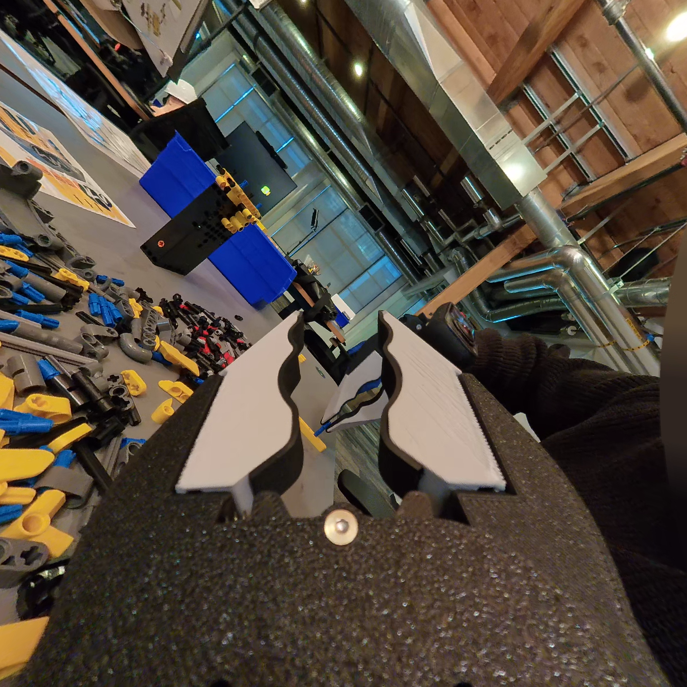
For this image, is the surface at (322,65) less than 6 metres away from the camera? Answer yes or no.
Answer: yes
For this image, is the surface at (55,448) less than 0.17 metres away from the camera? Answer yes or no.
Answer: yes
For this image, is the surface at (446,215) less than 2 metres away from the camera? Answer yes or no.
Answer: no
